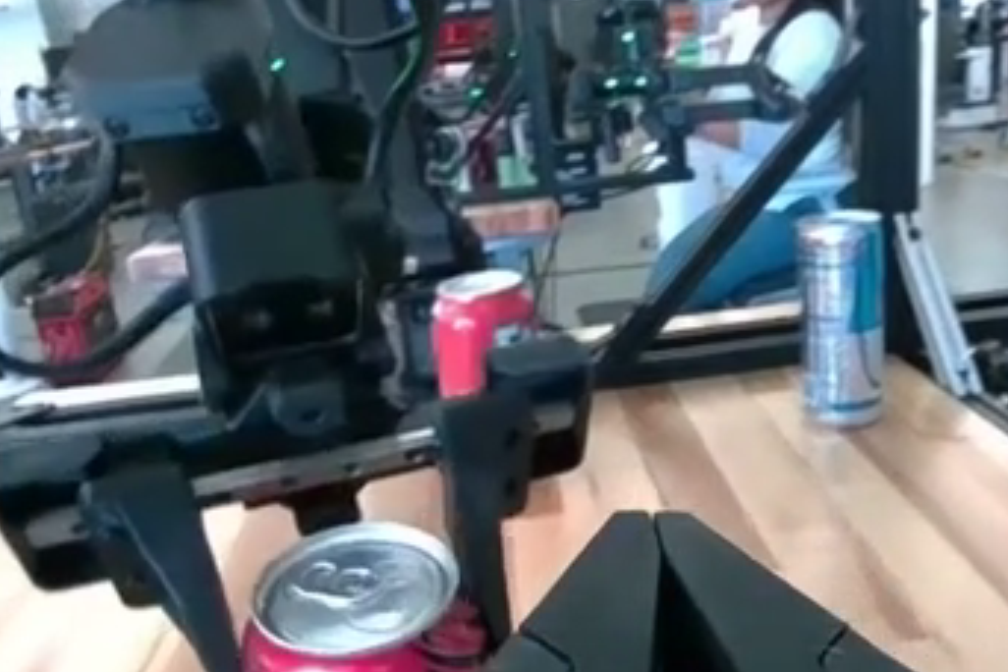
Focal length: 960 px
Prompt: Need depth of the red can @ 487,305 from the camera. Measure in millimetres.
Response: The red can @ 487,305 sits about 583 mm away.

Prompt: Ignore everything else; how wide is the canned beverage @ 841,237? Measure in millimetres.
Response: Something like 48 mm.

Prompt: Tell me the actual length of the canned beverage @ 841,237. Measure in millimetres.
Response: 138 mm end to end.

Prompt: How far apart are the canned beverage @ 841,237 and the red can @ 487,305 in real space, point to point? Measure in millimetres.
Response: Just about 222 mm.

